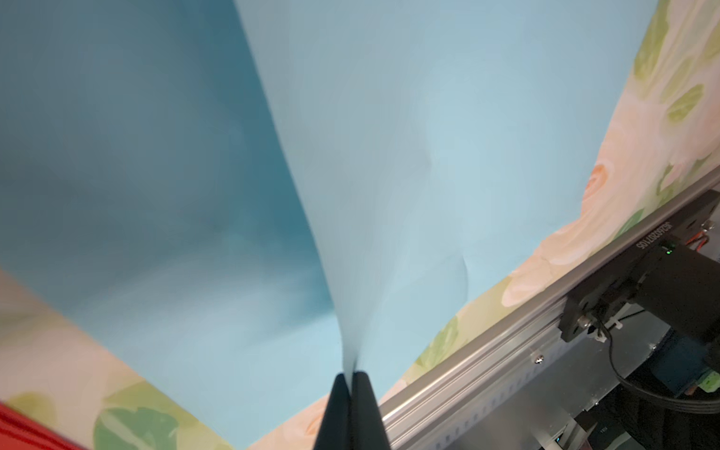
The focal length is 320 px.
<question>The blue sheet at pixel column 401, row 109 closer than 2 in to the lens? (yes/no)</question>
<answer>no</answer>
<question>The point at column 248, row 179 closer than 8 in to the lens? (yes/no)</question>
<answer>yes</answer>
<question>The point at column 640, row 98 closer than 10 in to the lens? (yes/no)</question>
<answer>yes</answer>
<question>The point at column 593, row 212 closer than 6 in to the lens? (yes/no)</question>
<answer>no</answer>
<question>The point at column 218, row 362 closer than 2.3 in to the lens? (yes/no)</question>
<answer>no</answer>
<question>The point at column 627, row 104 closer than 10 in to the lens? (yes/no)</question>
<answer>yes</answer>
